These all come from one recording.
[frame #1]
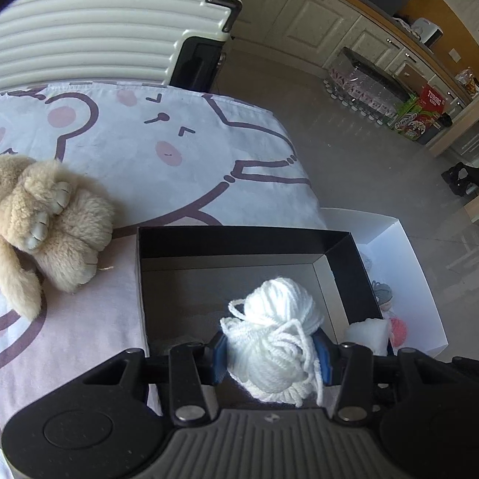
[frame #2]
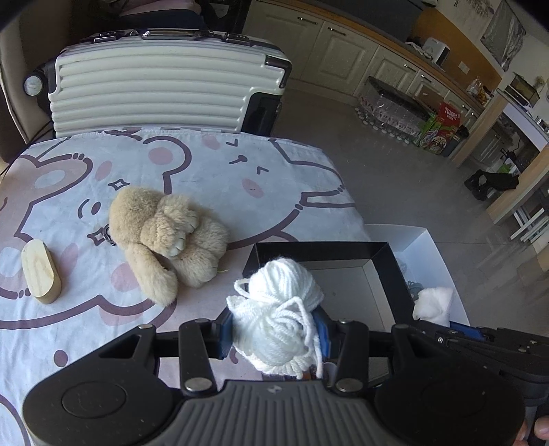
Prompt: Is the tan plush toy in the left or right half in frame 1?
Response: left

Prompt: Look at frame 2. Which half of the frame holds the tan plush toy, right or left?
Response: left

